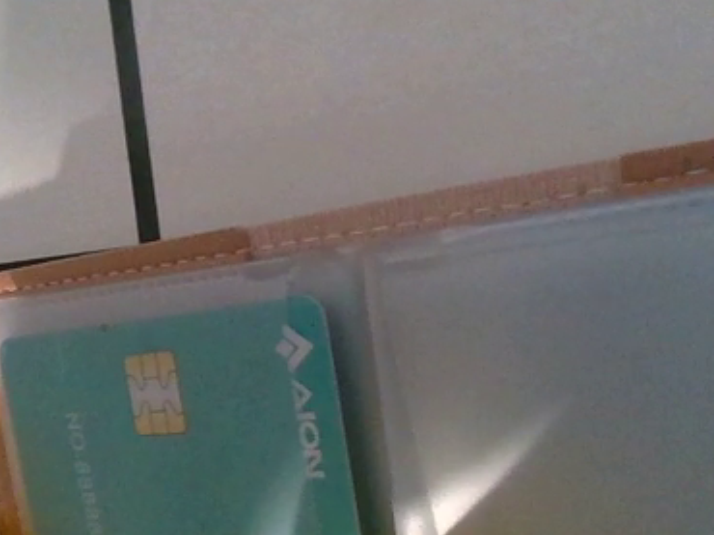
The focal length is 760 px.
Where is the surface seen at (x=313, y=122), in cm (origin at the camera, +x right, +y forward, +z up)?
(-0.6, 9.7, 1.8)

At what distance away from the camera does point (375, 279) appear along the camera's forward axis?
9.5cm

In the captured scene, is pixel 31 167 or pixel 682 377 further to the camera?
pixel 31 167

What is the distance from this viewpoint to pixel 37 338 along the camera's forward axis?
10.7 cm

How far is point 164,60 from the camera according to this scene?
0.345ft

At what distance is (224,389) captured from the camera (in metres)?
0.09

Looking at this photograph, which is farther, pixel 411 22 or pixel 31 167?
pixel 31 167

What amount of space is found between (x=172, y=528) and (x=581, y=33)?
7.8cm

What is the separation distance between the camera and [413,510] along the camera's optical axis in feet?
0.31

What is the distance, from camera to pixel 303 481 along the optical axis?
0.09 metres

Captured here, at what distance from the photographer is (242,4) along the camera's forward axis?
10.0 centimetres

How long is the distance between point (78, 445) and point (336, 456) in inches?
1.57

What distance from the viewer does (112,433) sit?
101 mm

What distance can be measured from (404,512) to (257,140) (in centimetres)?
5.1

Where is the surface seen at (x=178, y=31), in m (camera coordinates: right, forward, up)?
(-0.024, 0.104, 0.031)

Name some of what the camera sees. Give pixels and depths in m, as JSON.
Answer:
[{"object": "teal credit card", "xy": [170, 458], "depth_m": 0.098}, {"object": "card holder", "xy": [496, 203], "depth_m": 0.089}]
